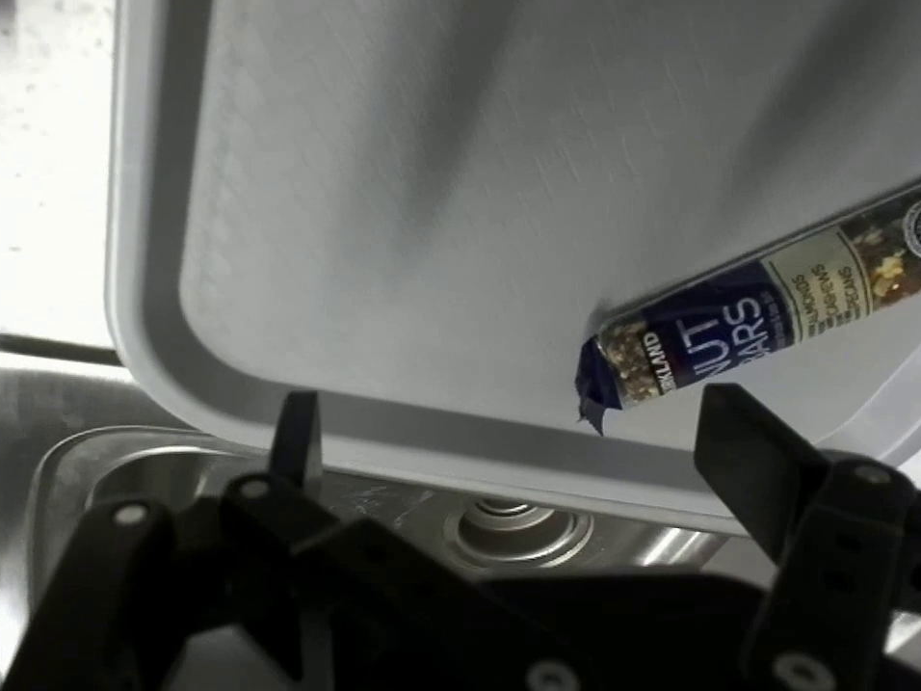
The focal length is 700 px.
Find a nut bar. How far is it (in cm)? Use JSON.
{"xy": [766, 301], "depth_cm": 22.3}
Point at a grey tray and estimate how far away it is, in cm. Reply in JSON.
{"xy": [381, 209], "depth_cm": 21.7}
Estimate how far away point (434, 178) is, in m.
0.211
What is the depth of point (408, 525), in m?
0.309
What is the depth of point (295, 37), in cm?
18.5
